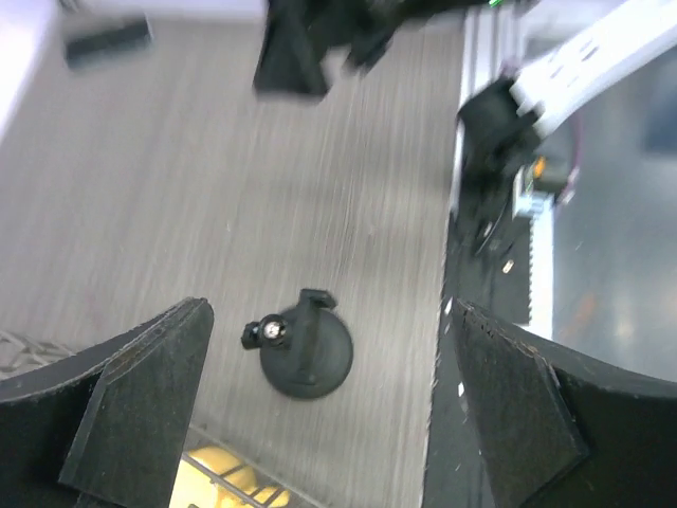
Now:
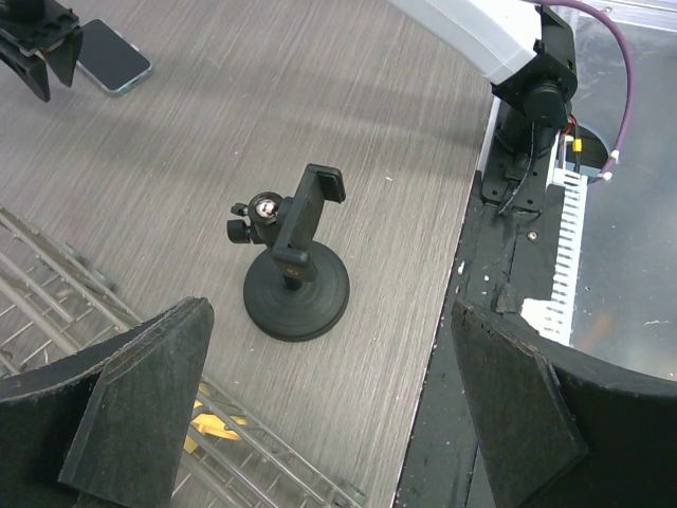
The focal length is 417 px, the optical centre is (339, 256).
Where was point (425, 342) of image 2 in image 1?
[426, 382]
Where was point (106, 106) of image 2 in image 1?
[99, 198]
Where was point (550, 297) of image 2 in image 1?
[528, 324]
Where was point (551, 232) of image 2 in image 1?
[522, 262]
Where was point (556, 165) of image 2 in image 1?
[520, 195]
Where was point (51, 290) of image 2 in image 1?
hidden
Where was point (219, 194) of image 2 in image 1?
[221, 271]
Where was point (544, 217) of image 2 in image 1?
[514, 249]
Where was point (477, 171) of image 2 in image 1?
[450, 214]
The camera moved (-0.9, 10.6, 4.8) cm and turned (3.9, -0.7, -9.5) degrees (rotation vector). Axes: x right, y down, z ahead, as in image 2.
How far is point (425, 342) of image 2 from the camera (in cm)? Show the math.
Match in image 1: (426, 382)
Lens distortion: small
With the camera's turn undone = (426, 382) rotated by (-3.9, 0.7, 9.5) degrees = (409, 427)
Shift in y = 427 - 342 = 85 px
Pixels from centre = 427 - 256 = 171 px
Depth = (focal length × move down - pixels from centre × move ahead) / shift = (417 × 10.6 - 171 × 4.8) / 85 = (4420.2 - 820.8) / 85 = 3599.4 / 85 = 42.3 cm
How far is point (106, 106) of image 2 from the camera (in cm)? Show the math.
Match in image 1: (99, 198)
Lens distortion: small
With the camera's turn undone = (99, 198) rotated by (-3.9, 0.7, 9.5) degrees = (118, 189)
Shift in y = 189 - 106 = 83 px
Pixels from centre = 189 - 256 = -67 px
Depth = (focal length × move down - pixels from centre × move ahead) / shift = (417 × 10.6 - (-67) × 4.8) / 83 = (4420.2 - (-321.6)) / 83 = 4741.8 / 83 = 57.1 cm
